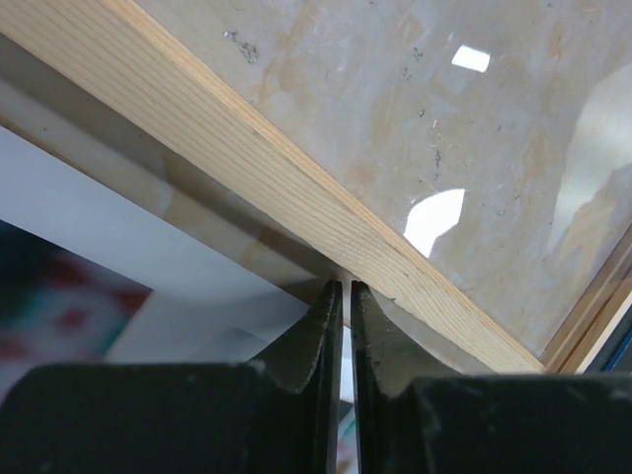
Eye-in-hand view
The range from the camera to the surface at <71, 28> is 8.5 cm.
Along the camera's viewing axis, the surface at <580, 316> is 26.3 cm out.
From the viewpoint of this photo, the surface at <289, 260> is 13.2 cm away.
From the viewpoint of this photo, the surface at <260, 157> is 10.9 cm away.
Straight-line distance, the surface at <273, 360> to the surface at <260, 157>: 5.1 cm.
